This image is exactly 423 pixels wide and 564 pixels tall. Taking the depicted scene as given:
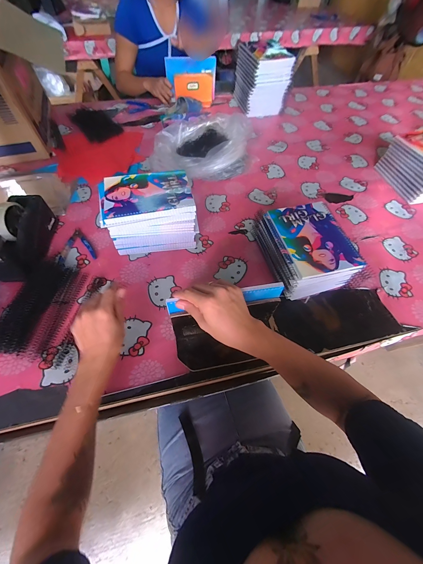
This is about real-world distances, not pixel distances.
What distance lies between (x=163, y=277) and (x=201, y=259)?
0.108 m

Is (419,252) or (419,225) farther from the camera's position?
(419,225)

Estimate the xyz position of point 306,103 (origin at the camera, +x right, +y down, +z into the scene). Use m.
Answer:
(0.452, -0.846, 1.123)

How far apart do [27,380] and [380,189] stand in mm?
1077

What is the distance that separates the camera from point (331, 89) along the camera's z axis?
1.183 metres

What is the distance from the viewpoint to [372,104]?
1164 millimetres

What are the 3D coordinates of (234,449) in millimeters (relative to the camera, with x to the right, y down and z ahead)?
(45, 325, 460)

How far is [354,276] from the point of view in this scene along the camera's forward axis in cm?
54.4

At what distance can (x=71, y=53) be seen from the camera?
1578 millimetres

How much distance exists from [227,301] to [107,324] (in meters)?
0.200

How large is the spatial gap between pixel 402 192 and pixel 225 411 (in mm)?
844

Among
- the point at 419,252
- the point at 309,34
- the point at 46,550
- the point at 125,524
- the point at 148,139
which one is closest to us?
the point at 46,550

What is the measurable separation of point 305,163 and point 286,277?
557 mm

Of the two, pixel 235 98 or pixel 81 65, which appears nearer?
pixel 235 98

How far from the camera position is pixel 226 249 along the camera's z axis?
634 mm

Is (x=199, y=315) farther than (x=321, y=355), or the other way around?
(x=321, y=355)

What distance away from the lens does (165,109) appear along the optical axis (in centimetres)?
102.8

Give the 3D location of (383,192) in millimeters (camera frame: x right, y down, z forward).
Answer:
(560, -290, 771)

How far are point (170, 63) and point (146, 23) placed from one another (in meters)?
0.219

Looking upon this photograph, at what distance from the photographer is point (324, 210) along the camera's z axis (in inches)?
22.66

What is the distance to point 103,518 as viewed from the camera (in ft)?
3.274

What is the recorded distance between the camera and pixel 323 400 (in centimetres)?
36.9

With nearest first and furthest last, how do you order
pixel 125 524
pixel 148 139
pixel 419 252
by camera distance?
pixel 419 252, pixel 148 139, pixel 125 524
